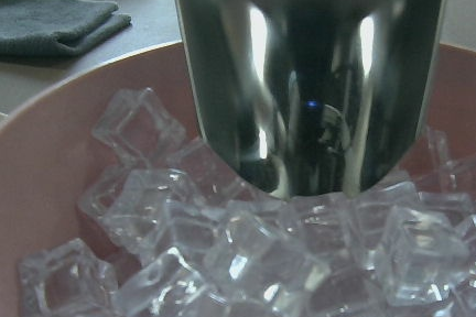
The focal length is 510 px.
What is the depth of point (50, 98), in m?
0.175
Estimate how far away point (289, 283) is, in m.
0.144
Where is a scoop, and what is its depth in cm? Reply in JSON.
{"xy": [312, 48], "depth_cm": 12.5}
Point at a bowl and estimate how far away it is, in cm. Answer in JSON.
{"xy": [15, 190], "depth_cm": 15.9}
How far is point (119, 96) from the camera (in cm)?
19.9
